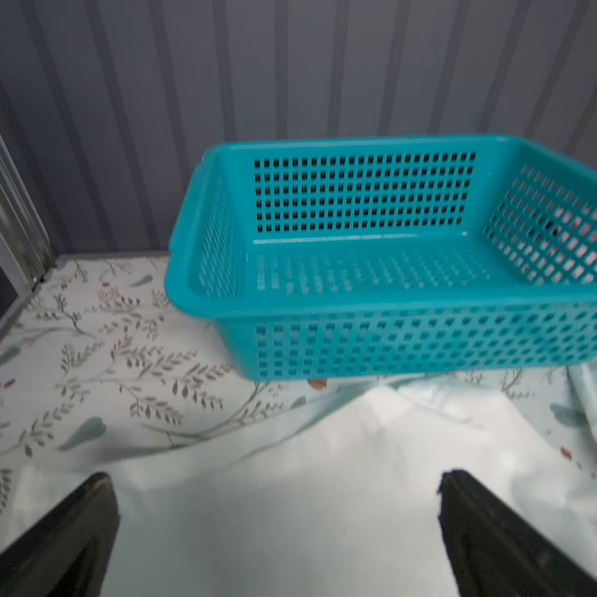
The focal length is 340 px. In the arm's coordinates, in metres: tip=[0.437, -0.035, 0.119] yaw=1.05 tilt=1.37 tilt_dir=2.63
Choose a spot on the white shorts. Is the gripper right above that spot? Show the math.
White shorts: pixel (314, 454)
Spot straight below the gripper: below the image
Error right in the image ≈ 0.021 m
Error up in the image ≈ 0.070 m
Image right, in the arm's axes = (cos(yaw), sin(yaw)) = (cos(1.05), sin(1.05)) = (0.498, 0.867)
Image up, in the arm's axes = (-sin(yaw), cos(yaw)) = (-0.867, 0.498)
Move = error right × image right + error up × image up = 0.021 × (0.498, 0.867) + 0.070 × (-0.867, 0.498) = (-0.050, 0.053) m
Target = tip + move = (0.437, -0.035) + (-0.050, 0.053) = (0.387, 0.018) m
Distance to move = √((-0.050)² + 0.053²) = 0.073 m
Lined up (within 0.02 m)? 0.073 ≥ 0.02, so no
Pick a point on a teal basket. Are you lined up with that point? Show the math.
Teal basket: pixel (417, 341)
Spot straight below the gripper: below the image
Error right in the image ≈ 0.094 m
Error up in the image ≈ 0.116 m
Image right, in the arm's axes = (cos(yaw), sin(yaw)) = (cos(1.05), sin(1.05)) = (0.498, 0.867)
Image up, in the arm's axes = (-sin(yaw), cos(yaw)) = (-0.867, 0.498)
Move = error right × image right + error up × image up = 0.094 × (0.498, 0.867) + 0.116 × (-0.867, 0.498) = (-0.054, 0.139) m
Target = tip + move = (0.437, -0.035) + (-0.054, 0.139) = (0.383, 0.104) m
Distance to move = √((-0.054)² + 0.139²) = 0.149 m
Lined up (within 0.02 m)? 0.149 ≥ 0.02, so no
